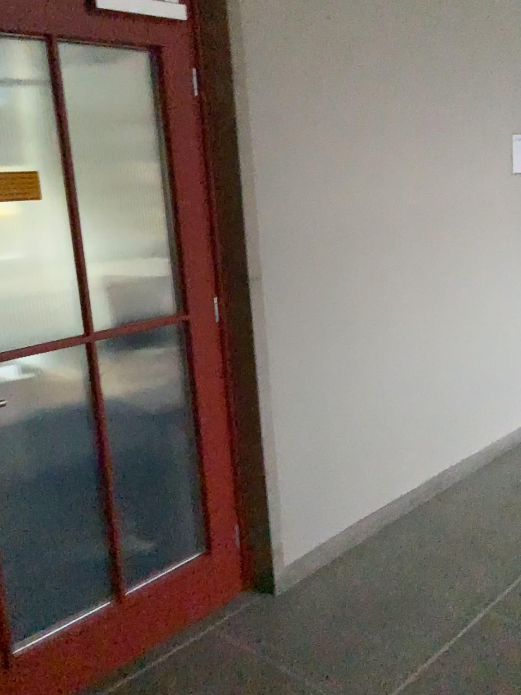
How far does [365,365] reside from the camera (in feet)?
10.2

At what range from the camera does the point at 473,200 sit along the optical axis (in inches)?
144

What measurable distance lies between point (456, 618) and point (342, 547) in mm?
627

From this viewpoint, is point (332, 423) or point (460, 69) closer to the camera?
point (332, 423)

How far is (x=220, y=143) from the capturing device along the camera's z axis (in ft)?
8.09

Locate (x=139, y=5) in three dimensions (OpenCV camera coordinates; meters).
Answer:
(-0.38, -1.08, 2.21)

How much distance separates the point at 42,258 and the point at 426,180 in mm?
1947

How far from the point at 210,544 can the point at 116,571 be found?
0.42 metres

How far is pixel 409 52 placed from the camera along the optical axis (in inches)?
123

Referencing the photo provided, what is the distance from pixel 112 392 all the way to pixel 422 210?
166 cm

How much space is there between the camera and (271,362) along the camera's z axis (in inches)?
106

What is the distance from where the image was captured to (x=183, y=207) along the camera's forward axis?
2442 millimetres

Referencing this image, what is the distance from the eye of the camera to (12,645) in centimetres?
209

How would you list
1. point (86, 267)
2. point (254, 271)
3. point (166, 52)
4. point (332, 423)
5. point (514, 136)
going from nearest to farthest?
point (86, 267) < point (166, 52) < point (254, 271) < point (332, 423) < point (514, 136)

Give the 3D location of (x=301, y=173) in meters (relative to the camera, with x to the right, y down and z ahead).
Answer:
(0.16, -0.67, 2.72)

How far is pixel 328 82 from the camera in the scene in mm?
2773

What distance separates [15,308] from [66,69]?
2.33 feet

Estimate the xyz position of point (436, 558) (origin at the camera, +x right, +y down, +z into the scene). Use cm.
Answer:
(70, 84, 290)

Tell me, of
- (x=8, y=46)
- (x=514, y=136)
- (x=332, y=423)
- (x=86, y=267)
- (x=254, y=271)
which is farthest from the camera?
(x=514, y=136)

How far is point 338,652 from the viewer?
237 centimetres

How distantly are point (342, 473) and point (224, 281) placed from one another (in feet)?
3.40

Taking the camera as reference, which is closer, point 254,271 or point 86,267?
point 86,267
